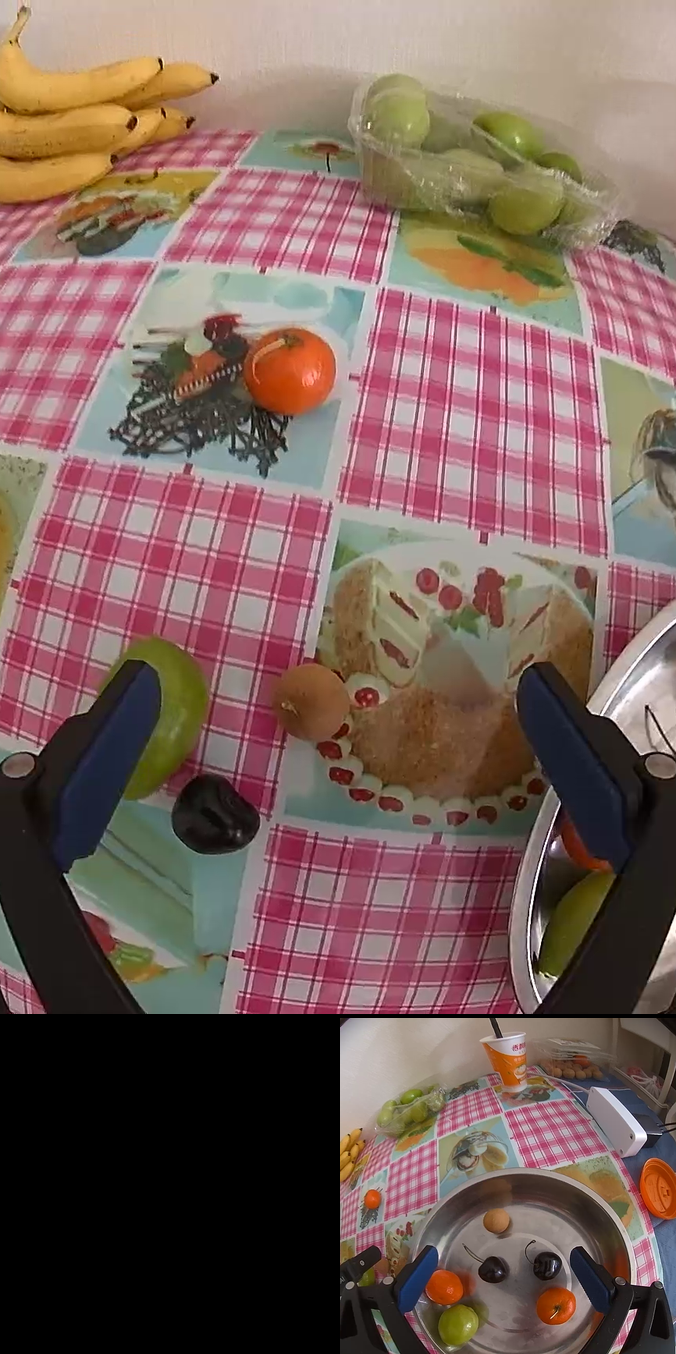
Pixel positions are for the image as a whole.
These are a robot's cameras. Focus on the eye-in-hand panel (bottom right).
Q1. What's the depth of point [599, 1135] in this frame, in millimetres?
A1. 199mm

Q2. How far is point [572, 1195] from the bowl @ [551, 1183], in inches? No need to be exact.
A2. 1in

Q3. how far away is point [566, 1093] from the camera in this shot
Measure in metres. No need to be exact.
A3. 0.25m

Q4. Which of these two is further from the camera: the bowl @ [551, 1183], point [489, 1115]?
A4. point [489, 1115]

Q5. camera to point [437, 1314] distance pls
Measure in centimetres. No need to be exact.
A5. 12cm

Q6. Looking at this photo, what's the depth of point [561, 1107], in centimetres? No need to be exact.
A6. 23cm

